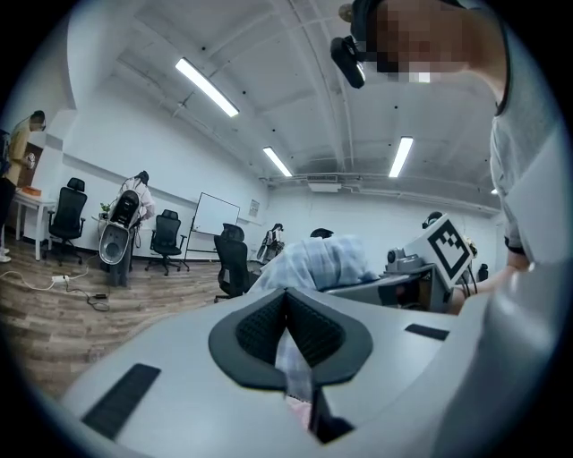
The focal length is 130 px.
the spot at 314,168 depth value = 4.0 m.
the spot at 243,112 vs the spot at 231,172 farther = The spot at 231,172.
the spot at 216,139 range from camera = 2.7 m.
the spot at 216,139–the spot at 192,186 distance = 1.3 m.
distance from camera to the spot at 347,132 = 2.4 m.
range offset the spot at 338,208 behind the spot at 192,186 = 1.3 m.
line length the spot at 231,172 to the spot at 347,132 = 3.1 m.
